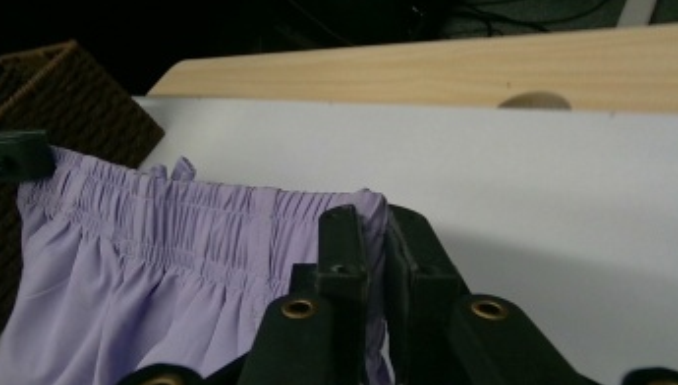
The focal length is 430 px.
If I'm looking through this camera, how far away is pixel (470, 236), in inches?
8.7 inches
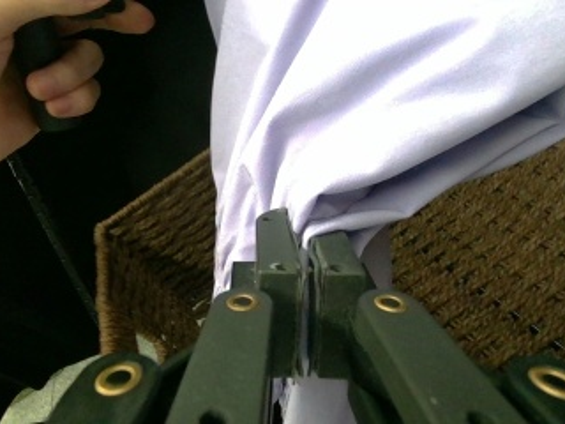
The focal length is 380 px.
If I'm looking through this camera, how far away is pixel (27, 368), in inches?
43.7 inches
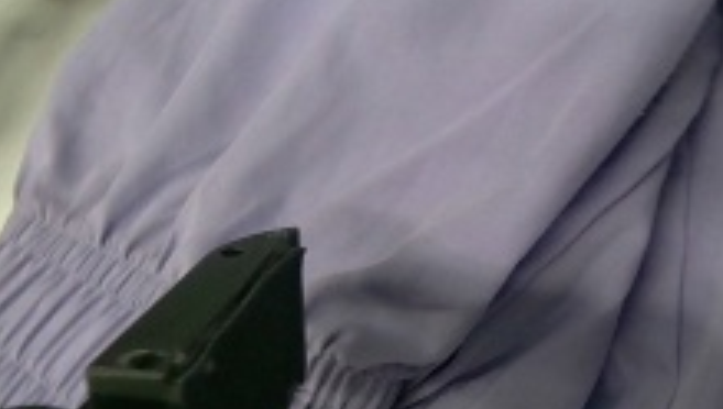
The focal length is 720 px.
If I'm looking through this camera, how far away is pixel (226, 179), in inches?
7.1 inches
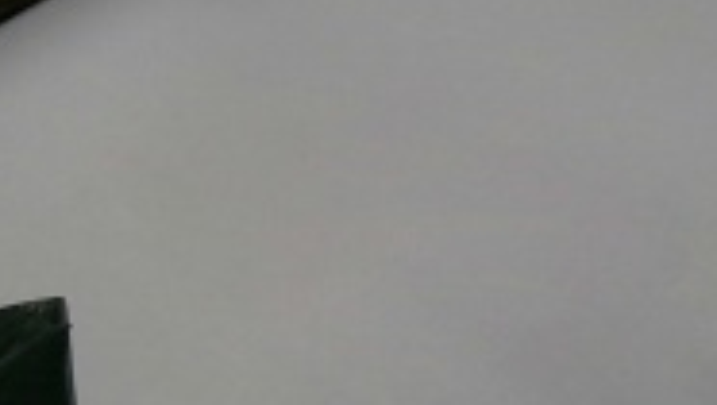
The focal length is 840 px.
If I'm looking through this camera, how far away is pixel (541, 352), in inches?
8.0 inches
